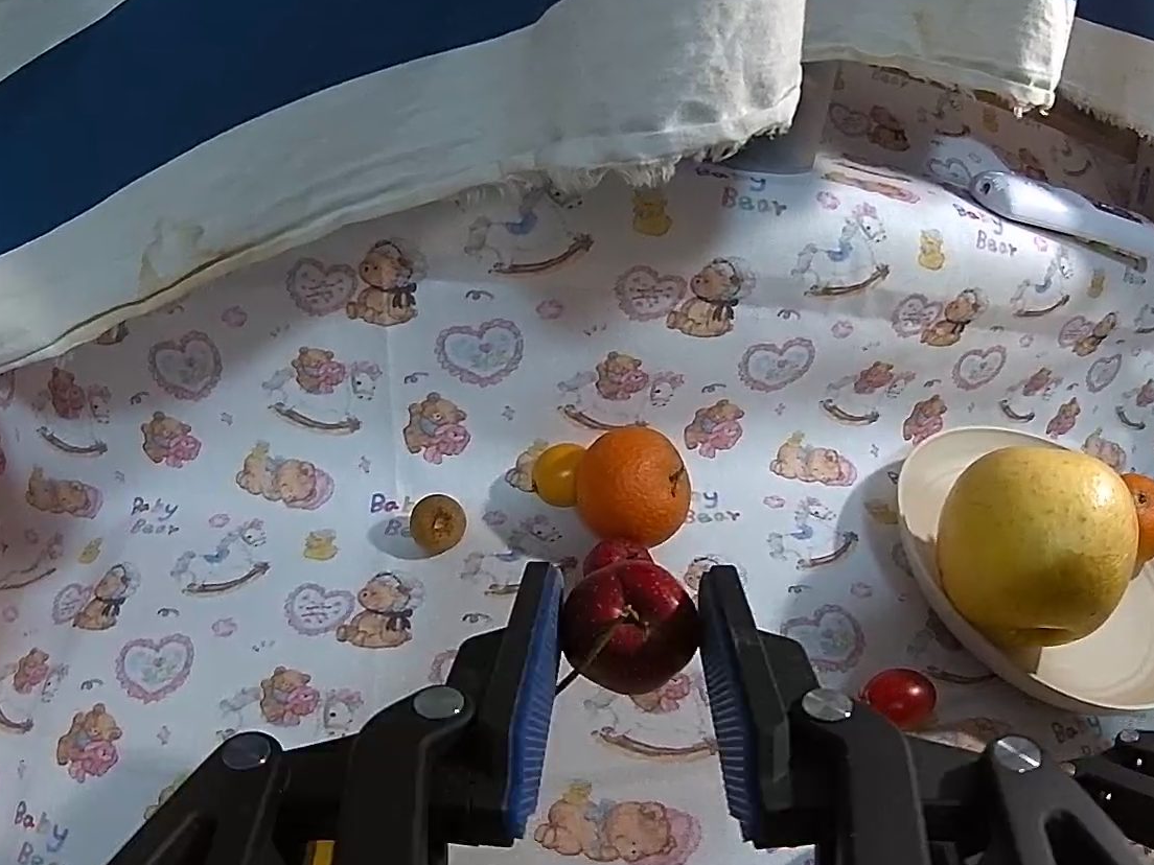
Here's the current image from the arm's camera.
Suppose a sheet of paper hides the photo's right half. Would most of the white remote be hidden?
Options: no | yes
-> yes
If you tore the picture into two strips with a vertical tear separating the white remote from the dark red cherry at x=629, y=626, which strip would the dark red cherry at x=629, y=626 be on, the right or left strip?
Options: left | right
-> left
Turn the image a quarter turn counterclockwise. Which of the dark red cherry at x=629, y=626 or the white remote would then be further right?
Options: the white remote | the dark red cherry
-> the dark red cherry
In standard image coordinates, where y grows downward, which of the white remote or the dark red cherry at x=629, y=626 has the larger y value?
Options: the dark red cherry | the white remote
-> the dark red cherry
